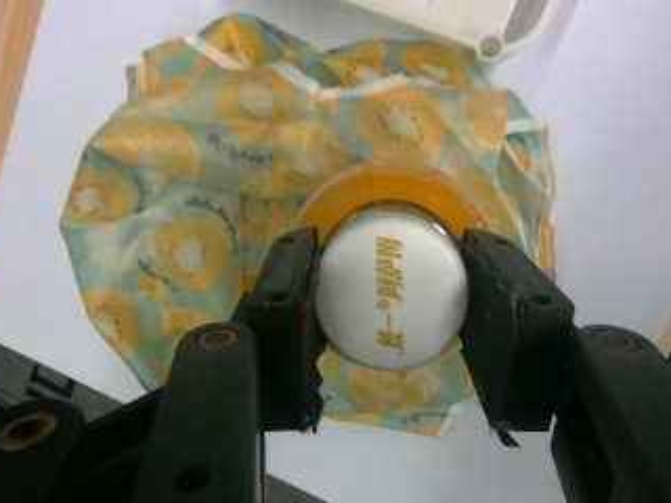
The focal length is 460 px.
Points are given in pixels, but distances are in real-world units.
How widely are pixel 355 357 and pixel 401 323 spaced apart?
0.012 m

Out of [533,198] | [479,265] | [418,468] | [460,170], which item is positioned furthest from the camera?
[418,468]

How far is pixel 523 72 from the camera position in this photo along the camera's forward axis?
0.964ft

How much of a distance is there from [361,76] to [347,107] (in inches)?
0.81

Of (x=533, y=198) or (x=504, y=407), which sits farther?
(x=533, y=198)

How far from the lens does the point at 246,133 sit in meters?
0.246

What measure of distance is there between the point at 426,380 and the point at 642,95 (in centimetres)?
22.8

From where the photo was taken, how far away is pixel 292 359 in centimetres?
7.8

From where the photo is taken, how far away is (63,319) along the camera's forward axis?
37.1cm

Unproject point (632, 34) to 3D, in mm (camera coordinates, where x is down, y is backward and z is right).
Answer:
(-137, -279, 187)

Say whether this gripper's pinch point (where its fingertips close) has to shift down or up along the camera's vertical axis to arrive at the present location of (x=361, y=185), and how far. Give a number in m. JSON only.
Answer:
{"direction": "up", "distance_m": 0.024}

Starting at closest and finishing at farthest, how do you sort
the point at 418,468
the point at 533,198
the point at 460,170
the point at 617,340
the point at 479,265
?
the point at 617,340
the point at 479,265
the point at 460,170
the point at 533,198
the point at 418,468

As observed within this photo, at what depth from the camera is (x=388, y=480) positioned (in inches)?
13.24

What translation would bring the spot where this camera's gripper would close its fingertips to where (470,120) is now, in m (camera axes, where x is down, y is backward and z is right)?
(-0.075, -0.120, 0.057)

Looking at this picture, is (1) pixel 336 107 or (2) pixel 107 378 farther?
(2) pixel 107 378

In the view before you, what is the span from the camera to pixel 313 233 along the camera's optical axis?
109mm

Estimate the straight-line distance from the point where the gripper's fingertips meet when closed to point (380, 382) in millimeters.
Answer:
144

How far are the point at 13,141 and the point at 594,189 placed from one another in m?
0.433

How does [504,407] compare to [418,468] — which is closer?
[504,407]

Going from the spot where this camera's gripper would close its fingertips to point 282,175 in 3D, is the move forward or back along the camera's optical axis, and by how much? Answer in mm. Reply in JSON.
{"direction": "forward", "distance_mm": 142}

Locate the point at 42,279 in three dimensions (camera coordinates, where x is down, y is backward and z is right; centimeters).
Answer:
(2.3, -37.2, -23.6)

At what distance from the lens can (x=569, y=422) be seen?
2.80 inches

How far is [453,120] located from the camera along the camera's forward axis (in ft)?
0.767

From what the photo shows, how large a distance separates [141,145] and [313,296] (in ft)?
0.594

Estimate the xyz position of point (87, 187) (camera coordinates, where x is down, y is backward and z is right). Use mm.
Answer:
(-34, -246, -133)

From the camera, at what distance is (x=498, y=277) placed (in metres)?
0.083

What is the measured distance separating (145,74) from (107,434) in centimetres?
25.2
